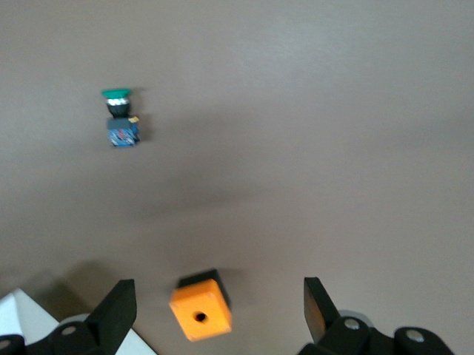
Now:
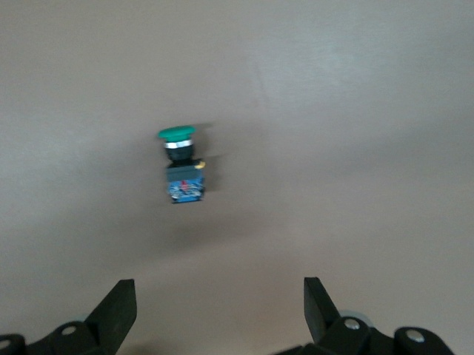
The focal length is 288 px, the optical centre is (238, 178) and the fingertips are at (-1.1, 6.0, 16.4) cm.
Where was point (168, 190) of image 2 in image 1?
[108, 136]
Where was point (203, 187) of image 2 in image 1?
[136, 137]
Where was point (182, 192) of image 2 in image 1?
[119, 139]
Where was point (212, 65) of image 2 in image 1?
[147, 44]
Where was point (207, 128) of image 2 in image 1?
[142, 91]
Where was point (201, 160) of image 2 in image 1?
[135, 116]
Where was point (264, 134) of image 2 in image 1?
[193, 101]
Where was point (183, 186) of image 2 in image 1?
[120, 134]
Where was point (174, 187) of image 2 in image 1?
[113, 134]
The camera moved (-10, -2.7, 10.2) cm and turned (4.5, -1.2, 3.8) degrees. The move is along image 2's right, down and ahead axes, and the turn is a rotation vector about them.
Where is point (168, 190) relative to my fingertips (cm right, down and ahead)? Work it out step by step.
In image 1: (108, 136)
Lens distortion: small
Without the rotation = (108, 136) rotated by (-4.5, 1.2, -3.8) degrees = (114, 167)
Parallax in x = 114 - 168 = -54 px
Pixels from centre = 114 - 238 = -124 px
Depth = (focal length * move right - pixels from centre * move ahead) / parallax = (288 * (-10) - (-124) * 10.2) / (-54) = (-2880 - (-1264.8)) / (-54) = -1615.2 / (-54) = 29.9 cm
Right of the camera = (x - centre x) * depth / focal length = (168 - 238) * 29.9 / 288 = -7.3 cm
Down from the camera = (y - centre y) * depth / focal length = (190 - 178) * 29.9 / 288 = 1.2 cm
Offset = (right, down, depth) - fingertips = (-7.3, 1.2, 29.9) - (-1.1, 6.0, 16.4) = (-6.2, -4.8, 13.5) cm
Between the fingers? no
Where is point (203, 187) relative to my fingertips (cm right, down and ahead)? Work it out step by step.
In image 1: (136, 137)
Lens distortion: small
Without the rotation = (136, 137) rotated by (-4.5, 1.2, -3.8) degrees = (142, 167)
Parallax in x = 142 - 203 = -61 px
Pixels from centre = 142 - 238 = -96 px
Depth = (focal length * move right - pixels from centre * move ahead) / parallax = (288 * (-10) - (-96) * 10.2) / (-61) = (-2880 - (-979.2)) / (-61) = -1900.8 / (-61) = 31.2 cm
Right of the camera = (x - centre x) * depth / focal length = (203 - 238) * 31.2 / 288 = -3.8 cm
Down from the camera = (y - centre y) * depth / focal length = (187 - 178) * 31.2 / 288 = 1.0 cm
Offset = (right, down, depth) - fingertips = (-3.8, 1.0, 31.2) - (-1.1, 6.0, 16.4) = (-2.7, -5.0, 14.8) cm
Between the fingers? no
